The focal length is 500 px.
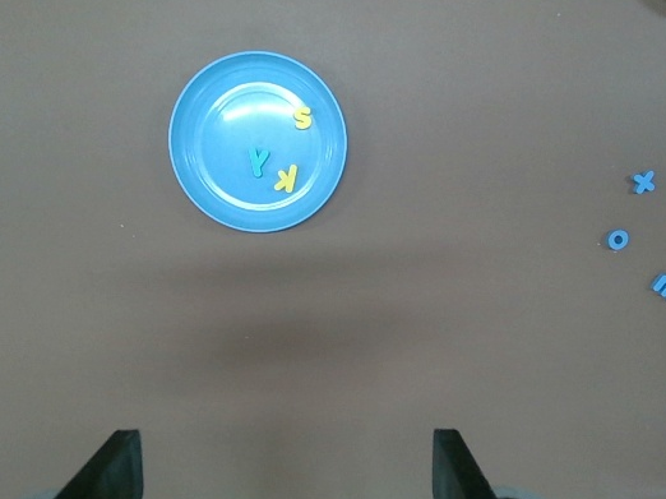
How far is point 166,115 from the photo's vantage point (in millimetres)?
560

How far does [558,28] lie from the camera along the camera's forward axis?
1.858ft

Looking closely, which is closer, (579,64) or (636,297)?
(579,64)

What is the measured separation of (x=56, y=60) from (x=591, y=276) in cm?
68.7

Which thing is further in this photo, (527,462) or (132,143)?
(527,462)

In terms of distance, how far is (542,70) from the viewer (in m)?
0.575

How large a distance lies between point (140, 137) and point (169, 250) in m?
0.136

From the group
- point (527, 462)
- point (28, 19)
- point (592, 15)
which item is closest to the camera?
point (28, 19)

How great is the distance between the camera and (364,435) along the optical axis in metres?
0.660

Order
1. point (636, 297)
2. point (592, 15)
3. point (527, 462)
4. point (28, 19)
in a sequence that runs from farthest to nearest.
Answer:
point (527, 462) → point (636, 297) → point (592, 15) → point (28, 19)

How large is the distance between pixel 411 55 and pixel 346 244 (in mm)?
230

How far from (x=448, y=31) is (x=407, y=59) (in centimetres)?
5.5

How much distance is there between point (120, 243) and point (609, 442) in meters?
0.700

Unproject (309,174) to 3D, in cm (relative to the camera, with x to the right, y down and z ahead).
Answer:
(-2.8, -8.7, 57.5)

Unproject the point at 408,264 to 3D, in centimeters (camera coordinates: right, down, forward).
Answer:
(9.3, 1.9, 61.4)

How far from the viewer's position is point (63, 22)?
1.748 feet

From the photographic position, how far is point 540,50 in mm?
570

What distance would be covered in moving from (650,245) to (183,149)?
583 millimetres

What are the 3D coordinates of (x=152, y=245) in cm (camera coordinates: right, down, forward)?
(-21.8, -0.5, 59.0)

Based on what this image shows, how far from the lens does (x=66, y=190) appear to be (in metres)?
0.570

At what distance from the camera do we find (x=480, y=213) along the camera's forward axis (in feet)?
1.990

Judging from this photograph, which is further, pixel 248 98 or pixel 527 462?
pixel 527 462

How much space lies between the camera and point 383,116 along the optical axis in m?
0.575
